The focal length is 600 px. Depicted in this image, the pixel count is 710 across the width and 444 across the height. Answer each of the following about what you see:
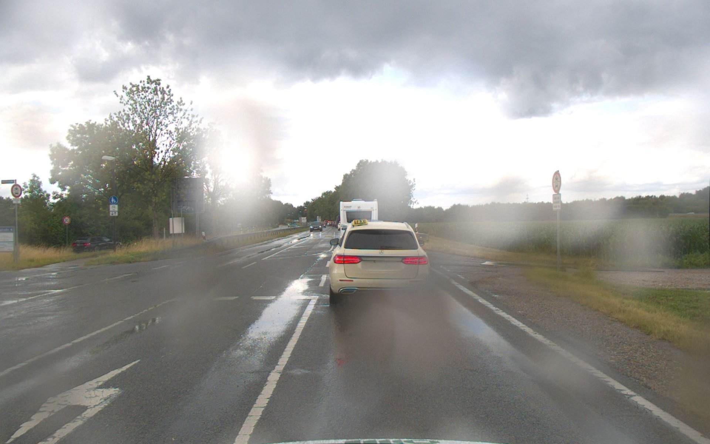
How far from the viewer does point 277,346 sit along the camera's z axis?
24.5ft

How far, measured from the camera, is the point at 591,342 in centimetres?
818

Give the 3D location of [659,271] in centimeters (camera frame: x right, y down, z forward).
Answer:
(1080, 183, 2163)

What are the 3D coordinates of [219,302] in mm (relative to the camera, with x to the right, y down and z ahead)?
(-2788, 1590, 11809)

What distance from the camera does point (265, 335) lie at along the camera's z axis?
811 cm

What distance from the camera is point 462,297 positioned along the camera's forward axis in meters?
11.9

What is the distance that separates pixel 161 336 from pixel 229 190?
53286mm

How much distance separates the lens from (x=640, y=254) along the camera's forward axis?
84.9ft

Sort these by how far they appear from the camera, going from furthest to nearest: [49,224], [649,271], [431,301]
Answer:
[49,224]
[649,271]
[431,301]

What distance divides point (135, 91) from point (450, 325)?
4314cm

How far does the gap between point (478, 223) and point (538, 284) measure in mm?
43837

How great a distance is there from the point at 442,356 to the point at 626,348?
2.68 metres

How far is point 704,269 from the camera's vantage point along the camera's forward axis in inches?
905

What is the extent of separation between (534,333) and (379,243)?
2955 mm

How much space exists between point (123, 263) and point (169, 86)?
23.2m

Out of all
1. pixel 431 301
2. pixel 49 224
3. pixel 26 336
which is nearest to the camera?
pixel 26 336

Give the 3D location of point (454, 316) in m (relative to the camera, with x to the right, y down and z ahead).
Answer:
(1.54, 1.53, 9.83)

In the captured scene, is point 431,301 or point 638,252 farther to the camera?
point 638,252

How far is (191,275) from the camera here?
711 inches

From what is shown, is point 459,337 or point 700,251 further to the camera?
point 700,251

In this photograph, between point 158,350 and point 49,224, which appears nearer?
point 158,350

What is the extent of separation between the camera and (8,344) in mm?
8310

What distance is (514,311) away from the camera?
10.3m
